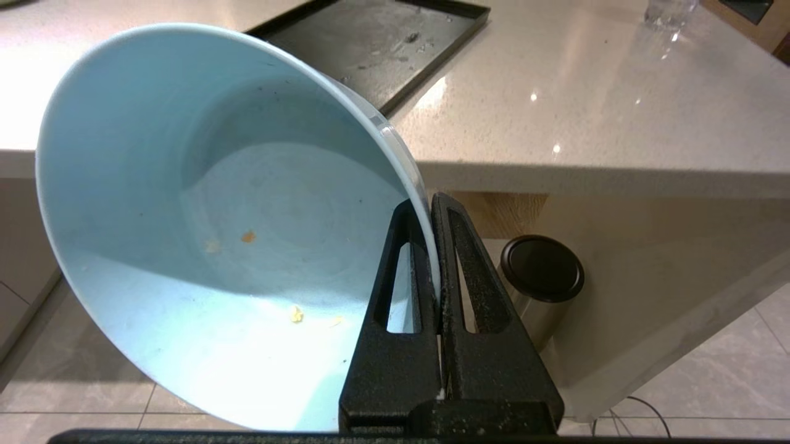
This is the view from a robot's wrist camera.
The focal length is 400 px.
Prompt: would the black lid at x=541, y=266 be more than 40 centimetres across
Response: no

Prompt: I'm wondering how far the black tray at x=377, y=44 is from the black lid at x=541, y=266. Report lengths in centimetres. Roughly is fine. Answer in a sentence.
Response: Going straight from the black lid at x=541, y=266 to the black tray at x=377, y=44 covers 68 centimetres.

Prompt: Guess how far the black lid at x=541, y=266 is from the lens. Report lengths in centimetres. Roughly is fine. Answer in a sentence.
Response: The black lid at x=541, y=266 is at a depth of 98 centimetres.

